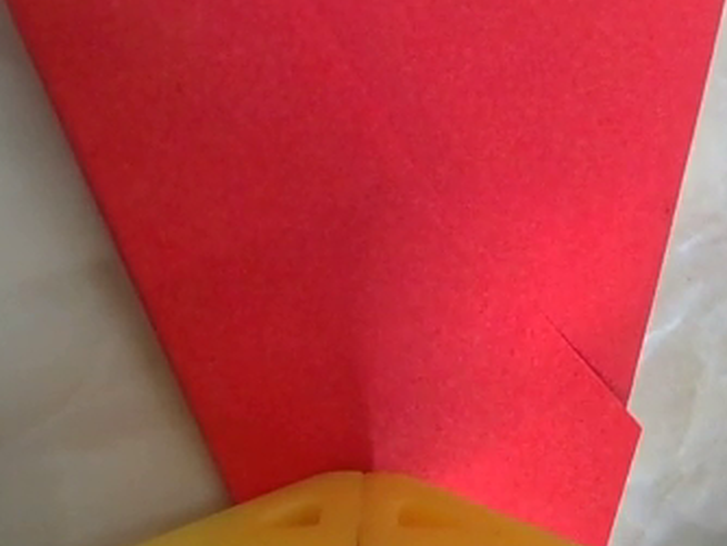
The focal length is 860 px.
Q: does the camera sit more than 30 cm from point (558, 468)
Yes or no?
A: no
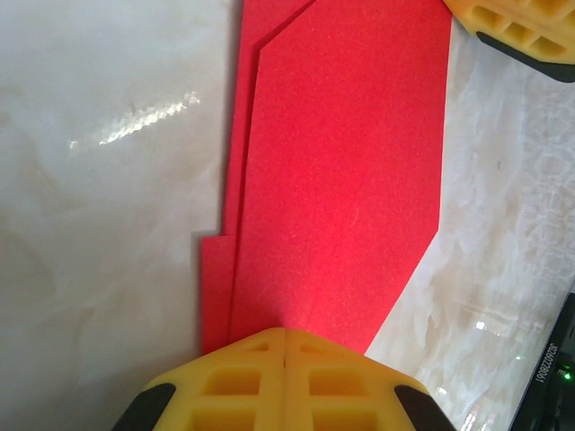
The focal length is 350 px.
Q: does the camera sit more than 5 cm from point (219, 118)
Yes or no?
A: yes
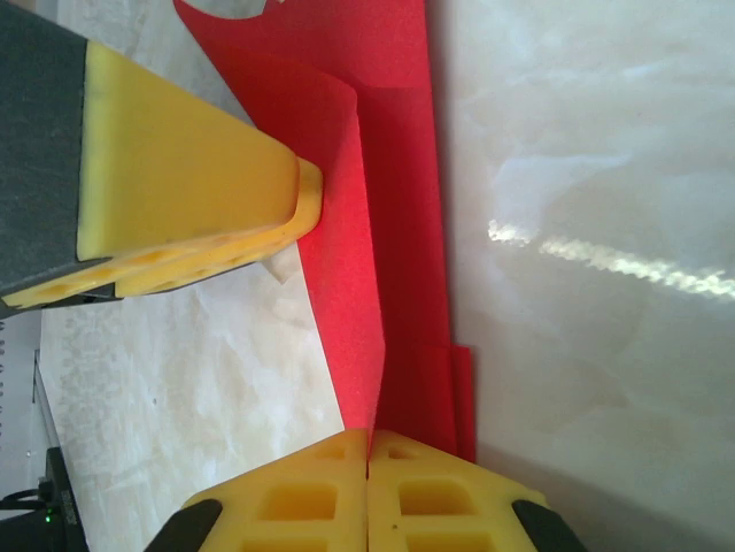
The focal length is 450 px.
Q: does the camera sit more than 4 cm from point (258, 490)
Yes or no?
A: yes
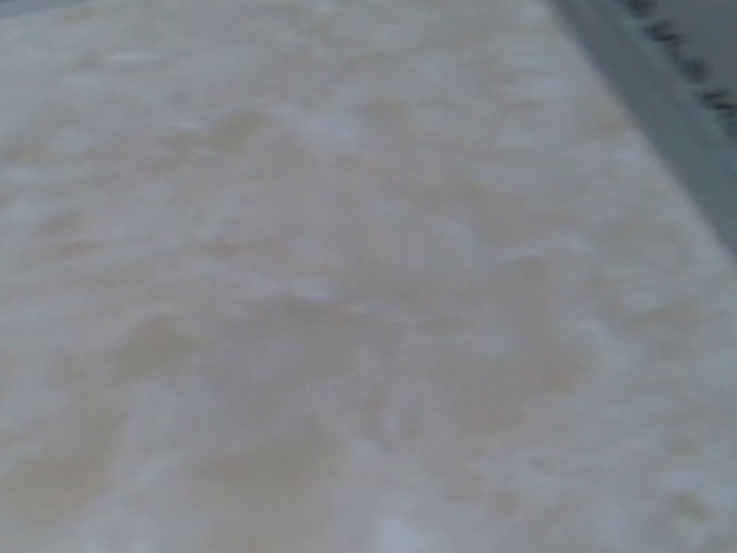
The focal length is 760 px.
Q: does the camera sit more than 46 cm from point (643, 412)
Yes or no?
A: no
